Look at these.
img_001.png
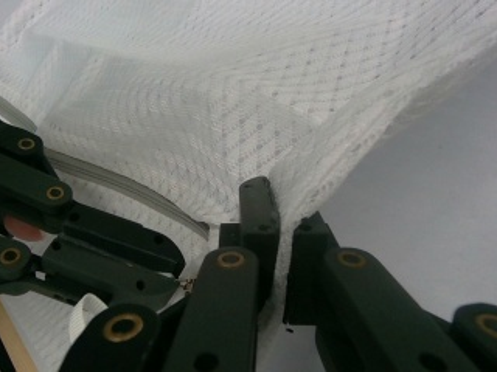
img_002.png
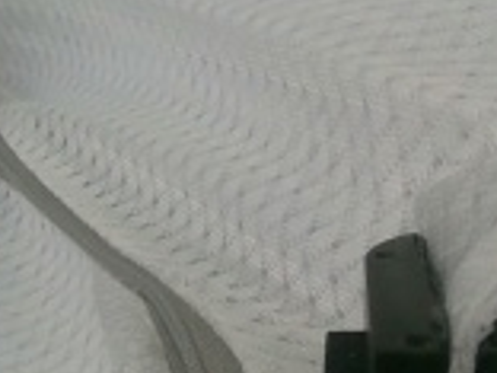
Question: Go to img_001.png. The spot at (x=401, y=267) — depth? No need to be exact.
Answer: Roughly 0.12 meters.

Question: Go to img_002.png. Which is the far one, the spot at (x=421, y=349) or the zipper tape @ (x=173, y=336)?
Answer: The zipper tape @ (x=173, y=336) is farther.

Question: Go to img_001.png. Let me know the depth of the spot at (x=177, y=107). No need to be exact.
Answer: It's about 0.17 meters away.

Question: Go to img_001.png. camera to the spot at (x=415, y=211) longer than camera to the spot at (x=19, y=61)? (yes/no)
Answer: No.

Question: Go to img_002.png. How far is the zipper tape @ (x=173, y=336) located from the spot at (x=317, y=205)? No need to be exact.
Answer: I'd say 0.05 meters.

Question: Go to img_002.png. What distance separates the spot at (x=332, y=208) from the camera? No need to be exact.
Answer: About 0.16 meters from the camera.

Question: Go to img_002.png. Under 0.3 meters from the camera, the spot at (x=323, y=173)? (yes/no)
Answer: Yes.

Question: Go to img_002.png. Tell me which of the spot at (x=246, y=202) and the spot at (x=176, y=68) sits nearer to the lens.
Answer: Pretty sure it's the spot at (x=246, y=202).

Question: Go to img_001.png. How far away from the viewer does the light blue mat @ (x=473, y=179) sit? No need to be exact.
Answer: 0.12 meters from the camera.

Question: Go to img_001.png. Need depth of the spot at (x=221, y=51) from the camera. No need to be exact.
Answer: Approximately 0.18 meters.

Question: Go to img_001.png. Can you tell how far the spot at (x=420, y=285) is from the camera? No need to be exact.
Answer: Looks like 0.12 meters.

